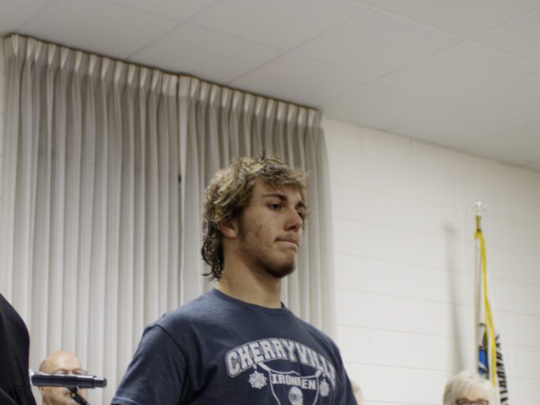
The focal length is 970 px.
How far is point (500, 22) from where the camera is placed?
4822 mm

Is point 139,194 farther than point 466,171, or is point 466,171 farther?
point 466,171

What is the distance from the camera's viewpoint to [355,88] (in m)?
5.62

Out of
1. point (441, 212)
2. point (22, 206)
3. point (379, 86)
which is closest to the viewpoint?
point (22, 206)

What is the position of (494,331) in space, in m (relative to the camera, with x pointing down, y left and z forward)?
(0.85, -1.47, 6.41)

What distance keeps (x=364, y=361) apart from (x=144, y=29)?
2440mm

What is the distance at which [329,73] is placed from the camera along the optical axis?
212 inches

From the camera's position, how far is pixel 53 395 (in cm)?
440

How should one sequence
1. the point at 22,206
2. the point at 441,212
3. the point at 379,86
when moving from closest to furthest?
the point at 22,206
the point at 379,86
the point at 441,212

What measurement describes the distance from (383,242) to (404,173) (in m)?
0.52

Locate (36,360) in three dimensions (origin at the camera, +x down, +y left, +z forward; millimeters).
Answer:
(743, 1101, 4478)

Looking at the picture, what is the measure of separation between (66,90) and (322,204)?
1710mm

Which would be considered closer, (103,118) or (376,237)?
(103,118)

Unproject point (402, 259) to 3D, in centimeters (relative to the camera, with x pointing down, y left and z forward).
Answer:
(37, -86, 629)

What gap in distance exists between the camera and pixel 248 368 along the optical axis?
1.73 m

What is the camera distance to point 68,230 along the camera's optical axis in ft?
15.6

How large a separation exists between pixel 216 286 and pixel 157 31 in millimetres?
3069

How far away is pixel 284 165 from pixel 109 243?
2992 millimetres

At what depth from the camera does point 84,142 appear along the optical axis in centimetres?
497

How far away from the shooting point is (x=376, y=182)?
626 centimetres

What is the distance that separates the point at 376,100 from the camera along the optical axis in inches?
228

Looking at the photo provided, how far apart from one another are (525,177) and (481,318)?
1.25 m

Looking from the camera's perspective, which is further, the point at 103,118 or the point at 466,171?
the point at 466,171
